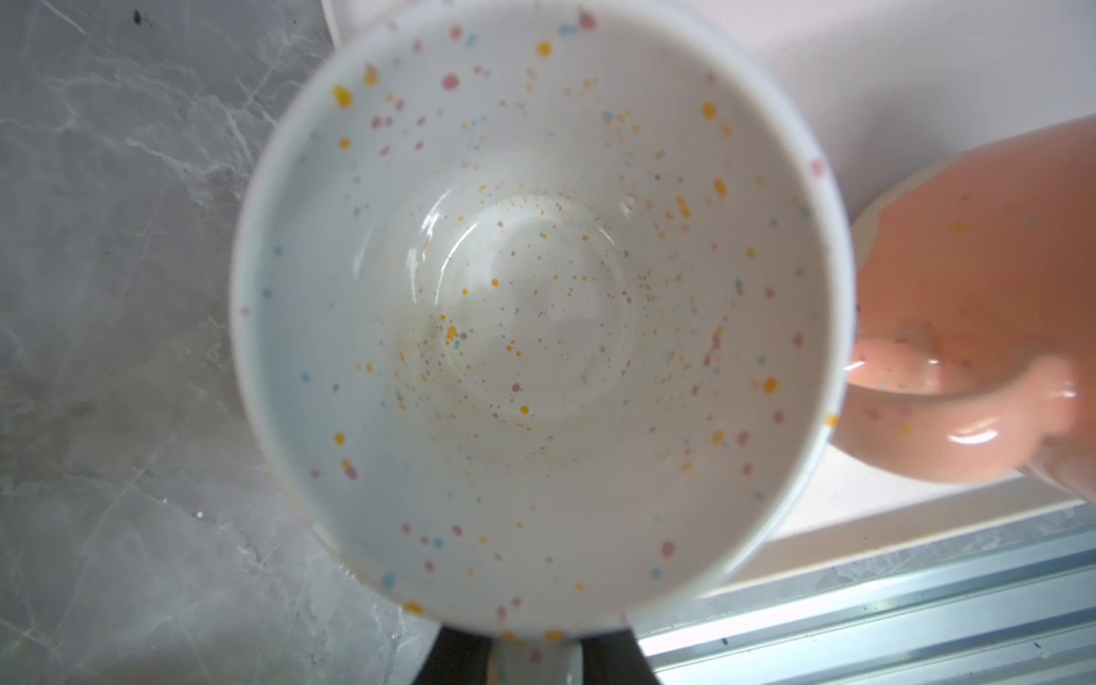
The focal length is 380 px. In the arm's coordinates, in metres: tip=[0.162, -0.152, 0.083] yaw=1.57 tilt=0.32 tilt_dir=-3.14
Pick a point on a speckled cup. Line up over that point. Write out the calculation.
Speckled cup: pixel (542, 262)
Spot straight below the gripper: (530, 437)
Error right in the image ≈ 0.005 m
Error up in the image ≈ 0.069 m
Image right, in the arm's axes = (cos(yaw), sin(yaw)) = (cos(1.57), sin(1.57)) = (0.001, 1.000)
Image up, in the arm's axes = (-sin(yaw), cos(yaw)) = (-1.000, 0.001)
Move = error right * image right + error up * image up = 0.005 * (0.001, 1.000) + 0.069 * (-1.000, 0.001) = (-0.069, 0.005) m
Goal = tip + move = (0.162, -0.152) + (-0.069, 0.005) = (0.093, -0.147) m
Length of the move = sqrt((-0.069)^2 + 0.005^2) = 0.069 m
Already lined up (within 0.02 m)? 0.069 >= 0.02, so no
